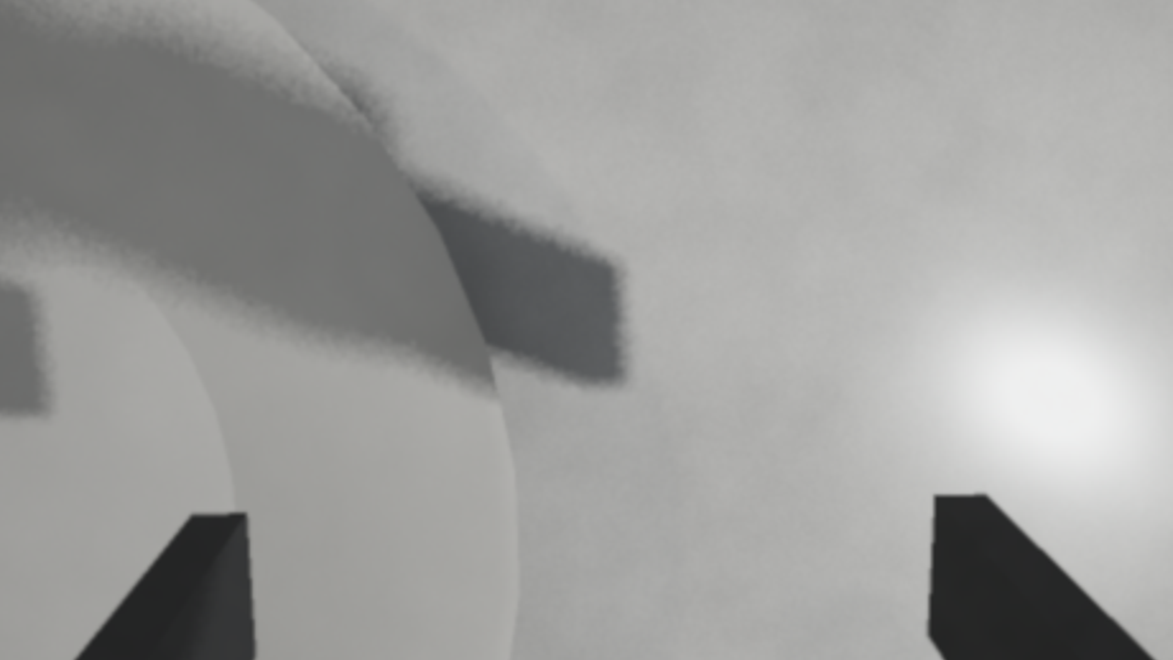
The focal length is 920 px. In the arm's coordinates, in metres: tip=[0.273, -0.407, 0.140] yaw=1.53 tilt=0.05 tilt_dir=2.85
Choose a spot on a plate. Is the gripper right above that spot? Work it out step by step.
Plate: at (100, 347)
Where the gripper would land: (579, 431)
Offset right in the picture ~ -0.085 m
Offset up in the picture ~ 0.020 m
Picture right, in the arm's axes = (cos(yaw), sin(yaw)) = (cos(1.53), sin(1.53)) = (0.041, 0.999)
Picture up, in the arm's axes = (-sin(yaw), cos(yaw)) = (-0.999, 0.041)
Move = offset right * picture right + offset up * picture up = -0.085 * (0.041, 0.999) + 0.020 * (-0.999, 0.041) = (-0.023, -0.084) m
Goal = tip + move = (0.273, -0.407) + (-0.023, -0.084) = (0.250, -0.491) m
Distance to move = sqrt((-0.023)**2 + (-0.084)**2) = 0.087 m
Lined up (within 0.02 m)? 0.087 >= 0.02, so no
